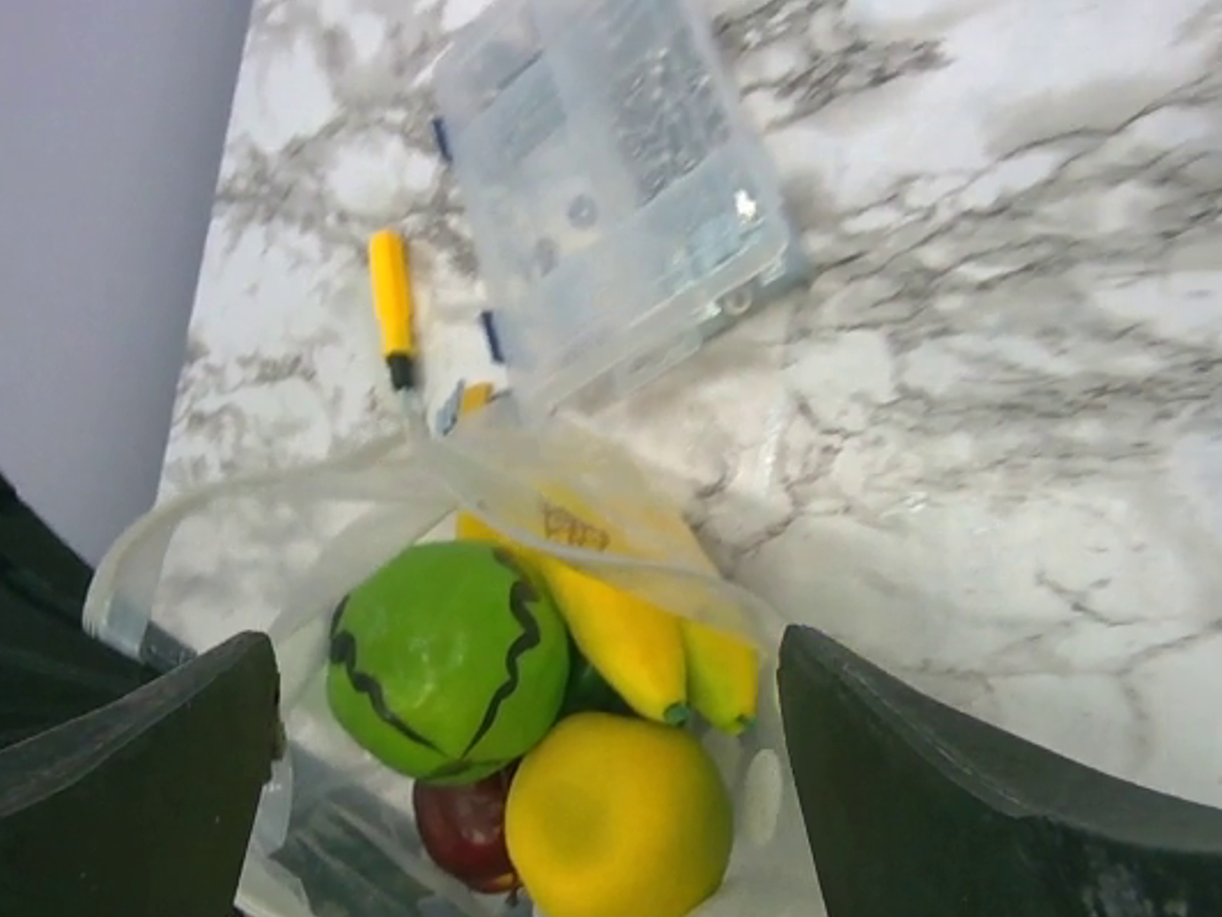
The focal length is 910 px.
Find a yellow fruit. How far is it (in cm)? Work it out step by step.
Location: (619, 830)
Endpoints: (536, 907), (699, 744)
Apparent span = √((699 - 536)² + (907 - 744)²) = 231 px
Actual span ≈ 7.2 cm
Distance from the camera = focal length · actual span / apparent span = 910 · 7.2 / 231 = 28.4 cm
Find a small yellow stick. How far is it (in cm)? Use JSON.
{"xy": [389, 283], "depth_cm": 51.1}
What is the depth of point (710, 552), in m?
0.376
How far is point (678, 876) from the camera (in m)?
0.266
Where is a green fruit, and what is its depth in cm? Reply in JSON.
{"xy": [446, 658], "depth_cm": 27.1}
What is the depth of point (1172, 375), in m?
0.275
